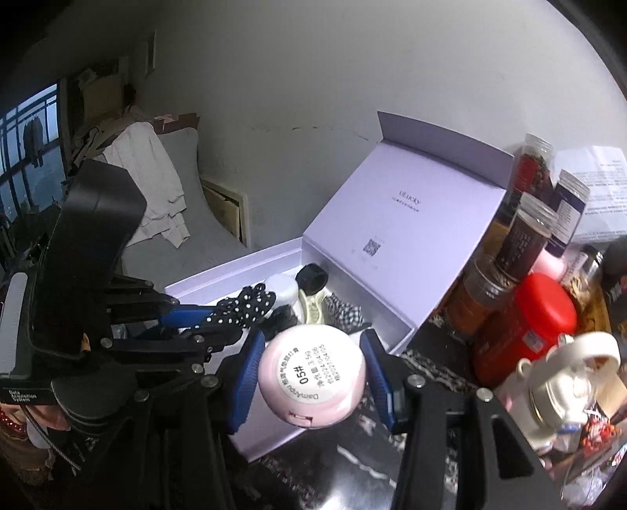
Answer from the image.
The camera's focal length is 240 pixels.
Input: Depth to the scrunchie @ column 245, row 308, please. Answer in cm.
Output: 18.5
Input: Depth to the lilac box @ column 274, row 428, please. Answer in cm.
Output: 21.2
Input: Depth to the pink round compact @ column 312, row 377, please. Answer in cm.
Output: 9.4
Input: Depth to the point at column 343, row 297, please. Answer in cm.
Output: 34.8
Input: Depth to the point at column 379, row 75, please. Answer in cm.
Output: 35.7
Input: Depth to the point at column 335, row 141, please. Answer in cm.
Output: 51.5
